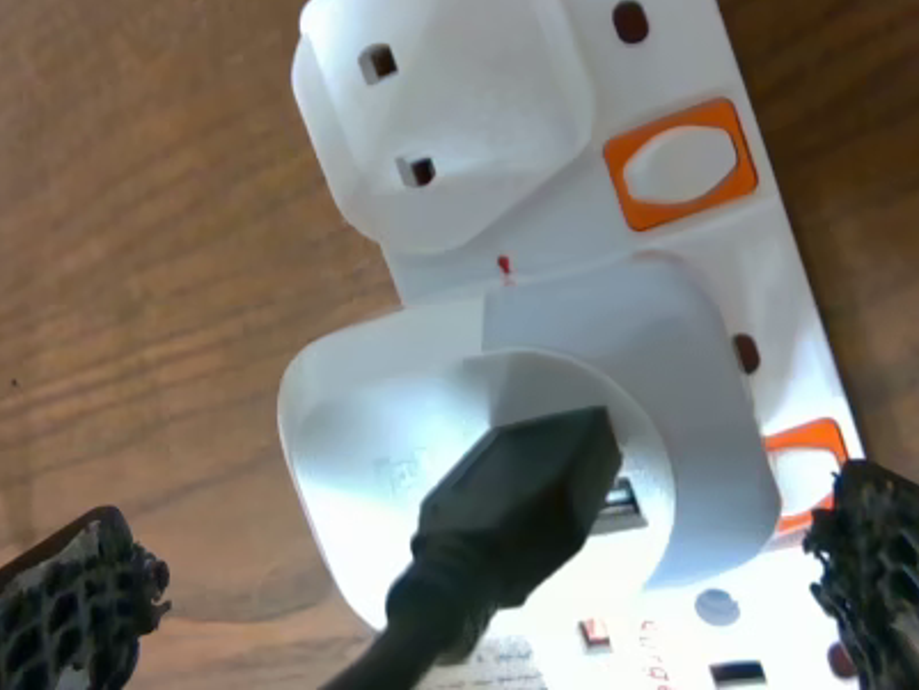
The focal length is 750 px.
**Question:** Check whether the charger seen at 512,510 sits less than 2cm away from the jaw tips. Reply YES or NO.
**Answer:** NO.

